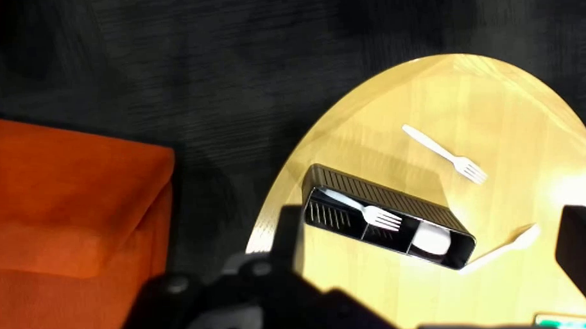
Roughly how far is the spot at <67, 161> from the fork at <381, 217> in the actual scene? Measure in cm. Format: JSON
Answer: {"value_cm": 63.8}
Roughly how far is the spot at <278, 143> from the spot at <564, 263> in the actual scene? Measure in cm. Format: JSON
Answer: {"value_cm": 117.3}
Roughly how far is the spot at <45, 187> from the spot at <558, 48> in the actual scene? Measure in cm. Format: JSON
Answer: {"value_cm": 123.3}
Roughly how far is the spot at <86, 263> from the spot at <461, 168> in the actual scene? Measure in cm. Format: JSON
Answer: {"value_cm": 59.4}
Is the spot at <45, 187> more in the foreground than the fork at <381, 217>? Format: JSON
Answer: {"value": false}
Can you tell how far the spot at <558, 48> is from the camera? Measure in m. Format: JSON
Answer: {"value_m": 1.204}
